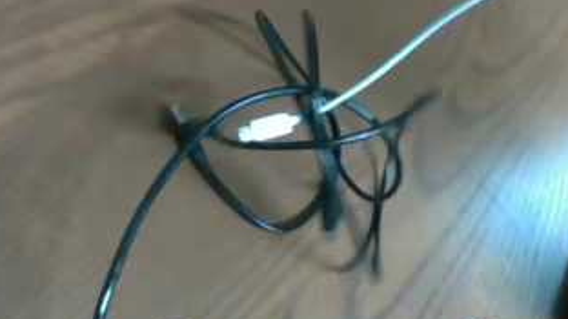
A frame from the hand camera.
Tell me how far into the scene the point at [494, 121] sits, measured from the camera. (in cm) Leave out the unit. 54.3
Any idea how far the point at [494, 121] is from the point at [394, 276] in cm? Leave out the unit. 21.6
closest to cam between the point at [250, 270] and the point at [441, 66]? point at [250, 270]
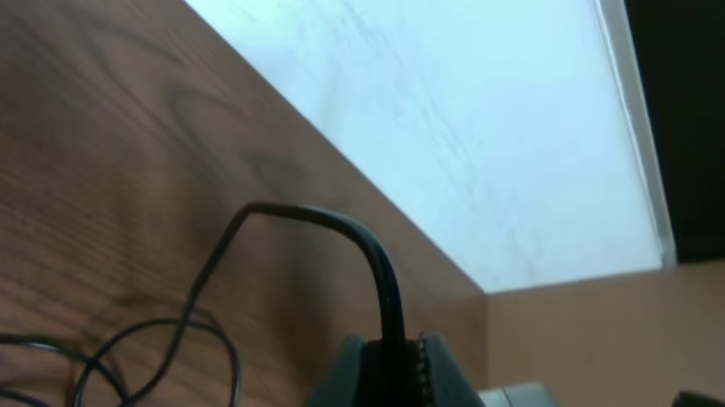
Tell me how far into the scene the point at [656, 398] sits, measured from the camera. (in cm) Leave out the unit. 78.4
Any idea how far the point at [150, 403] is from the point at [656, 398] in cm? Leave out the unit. 80.3
